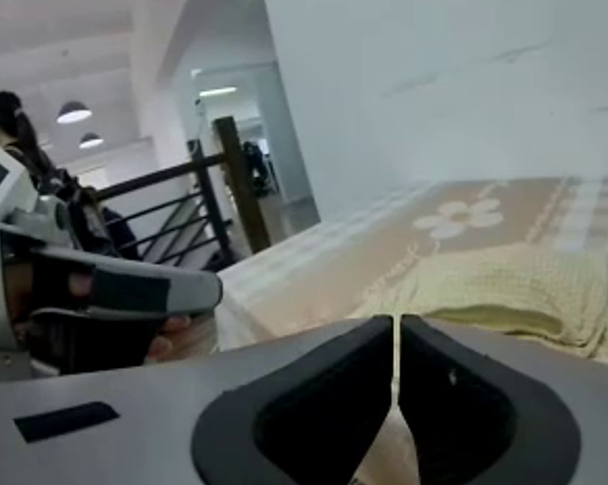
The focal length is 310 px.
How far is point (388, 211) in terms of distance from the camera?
70.9cm

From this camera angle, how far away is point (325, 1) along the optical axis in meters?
0.857

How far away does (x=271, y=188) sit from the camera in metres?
5.463

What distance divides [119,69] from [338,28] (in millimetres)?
5619

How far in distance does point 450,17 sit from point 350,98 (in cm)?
45.1

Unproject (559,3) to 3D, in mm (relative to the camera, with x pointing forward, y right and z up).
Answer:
(344, 459, 435)

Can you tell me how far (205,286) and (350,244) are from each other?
425mm

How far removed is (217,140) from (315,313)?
2214mm

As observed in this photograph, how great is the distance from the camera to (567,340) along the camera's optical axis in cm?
20.1

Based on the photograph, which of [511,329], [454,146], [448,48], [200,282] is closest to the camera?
[200,282]

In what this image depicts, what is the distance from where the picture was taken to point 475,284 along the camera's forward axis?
262mm

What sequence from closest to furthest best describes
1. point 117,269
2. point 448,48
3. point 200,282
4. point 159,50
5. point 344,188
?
1. point 117,269
2. point 200,282
3. point 448,48
4. point 344,188
5. point 159,50

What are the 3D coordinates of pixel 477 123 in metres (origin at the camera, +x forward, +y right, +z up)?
(0.621, 0.401, 0.270)

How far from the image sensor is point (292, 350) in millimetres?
91

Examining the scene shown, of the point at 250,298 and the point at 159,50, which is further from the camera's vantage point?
the point at 159,50

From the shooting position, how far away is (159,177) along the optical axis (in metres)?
2.169

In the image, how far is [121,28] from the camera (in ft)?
13.585

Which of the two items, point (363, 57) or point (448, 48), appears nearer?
point (448, 48)

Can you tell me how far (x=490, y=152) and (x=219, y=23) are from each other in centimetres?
438.9

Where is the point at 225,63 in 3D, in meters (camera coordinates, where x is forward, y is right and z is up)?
(4.101, -1.229, 2.453)

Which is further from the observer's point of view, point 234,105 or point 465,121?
point 234,105

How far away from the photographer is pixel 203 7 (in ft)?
6.679

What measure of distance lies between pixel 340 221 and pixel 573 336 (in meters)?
0.588
